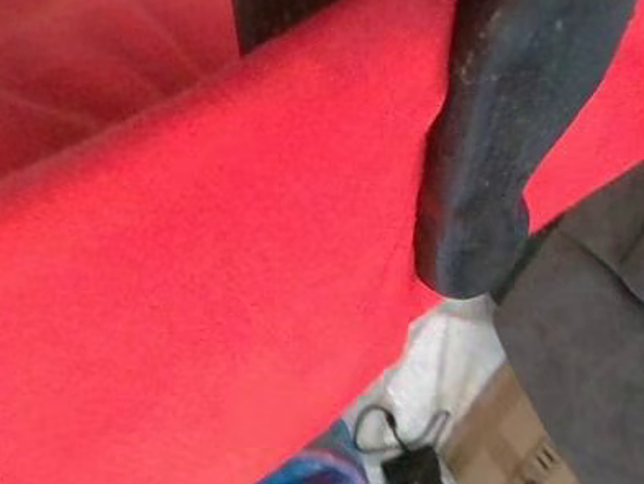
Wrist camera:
What's the camera depth reading for pixel (539, 355)?
(A) 836 millimetres
(B) 469 millimetres
(A) 836 millimetres
Which is closer to the camera if you compare pixel (303, 278) and pixel (384, 429)?
(A) pixel (303, 278)
(B) pixel (384, 429)
(A) pixel (303, 278)
Which is nearest the camera out of pixel (63, 328) and pixel (595, 388)?
(A) pixel (63, 328)
(B) pixel (595, 388)
(A) pixel (63, 328)
Work out how far pixel (322, 79) is from the camera's viewpoint.
(A) 26 millimetres
(B) 38 millimetres
(C) 18 millimetres
(D) 56 millimetres
(D) 56 millimetres
In this image, is pixel (76, 302) over 92 millimetres away from the camera?
(A) No
(B) Yes
(A) No
Compute the norm of the vector from pixel (539, 355) to pixel (322, 79).
(A) 847 millimetres
(B) 1716 millimetres
(C) 3477 millimetres
(A) 847 millimetres
